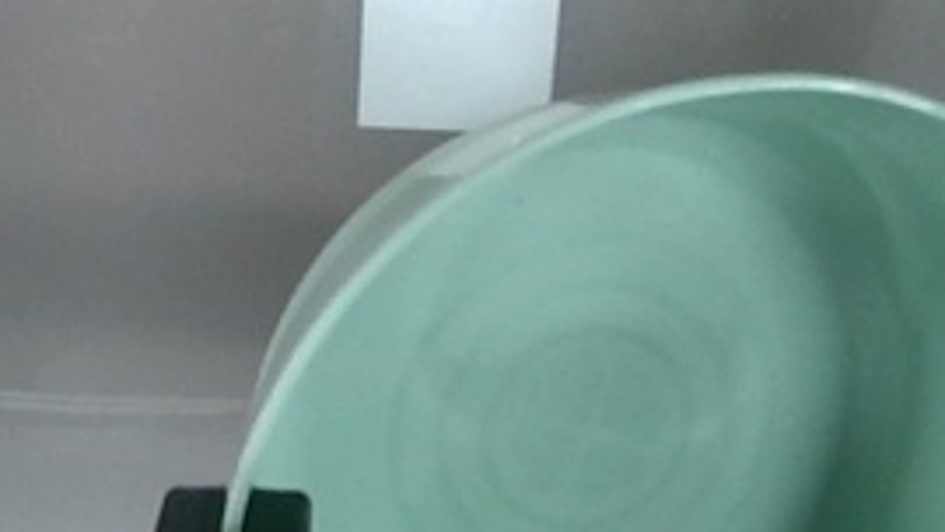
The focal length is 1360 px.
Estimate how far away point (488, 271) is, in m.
0.19
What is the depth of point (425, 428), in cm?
19.9
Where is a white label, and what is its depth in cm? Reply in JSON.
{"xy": [460, 1], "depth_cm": 24.8}
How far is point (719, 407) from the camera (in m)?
0.20
